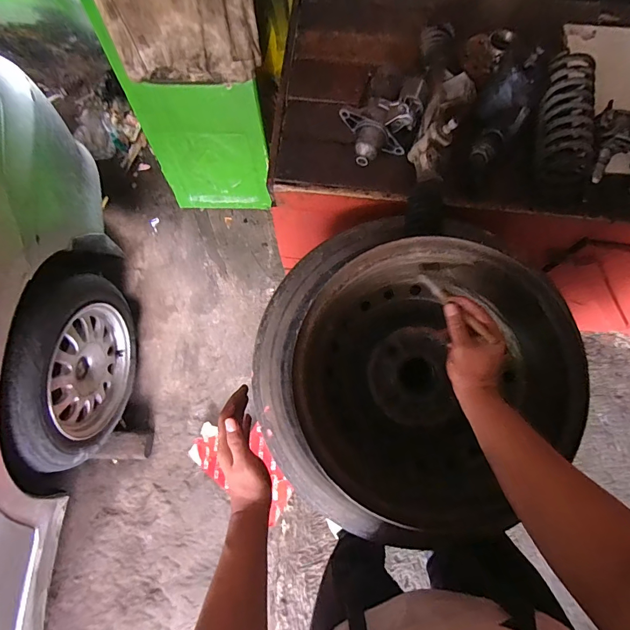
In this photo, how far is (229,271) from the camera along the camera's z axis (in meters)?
1.442

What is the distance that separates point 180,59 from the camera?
0.943 metres

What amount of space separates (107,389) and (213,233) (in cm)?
64.2

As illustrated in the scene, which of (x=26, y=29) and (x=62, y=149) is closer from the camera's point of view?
(x=62, y=149)

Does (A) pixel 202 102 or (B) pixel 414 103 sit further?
(A) pixel 202 102

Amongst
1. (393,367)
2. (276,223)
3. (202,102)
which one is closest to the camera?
(393,367)

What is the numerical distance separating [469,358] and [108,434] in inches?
49.34

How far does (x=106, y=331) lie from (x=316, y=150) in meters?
0.900

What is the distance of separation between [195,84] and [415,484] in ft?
3.408

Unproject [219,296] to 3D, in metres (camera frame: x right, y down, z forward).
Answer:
(-0.364, -0.070, 1.484)

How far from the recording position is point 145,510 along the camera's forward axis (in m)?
1.331

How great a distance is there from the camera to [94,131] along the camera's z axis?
5.035 ft

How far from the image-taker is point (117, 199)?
1539mm

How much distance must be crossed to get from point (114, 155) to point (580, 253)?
1629mm

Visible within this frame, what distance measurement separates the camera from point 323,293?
1.797 ft

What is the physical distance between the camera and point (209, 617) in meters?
0.380

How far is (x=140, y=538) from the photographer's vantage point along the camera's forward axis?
1298mm

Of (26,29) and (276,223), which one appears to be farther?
(26,29)

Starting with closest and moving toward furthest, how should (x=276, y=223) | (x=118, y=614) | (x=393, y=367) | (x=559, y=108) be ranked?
(x=393, y=367)
(x=559, y=108)
(x=276, y=223)
(x=118, y=614)

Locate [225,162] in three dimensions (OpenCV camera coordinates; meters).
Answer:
(-0.281, -0.478, 1.227)

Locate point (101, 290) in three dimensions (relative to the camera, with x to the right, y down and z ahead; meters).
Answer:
(-0.651, -0.075, 1.195)

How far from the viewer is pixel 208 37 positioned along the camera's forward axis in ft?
2.957

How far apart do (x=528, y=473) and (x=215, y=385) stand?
1.171m
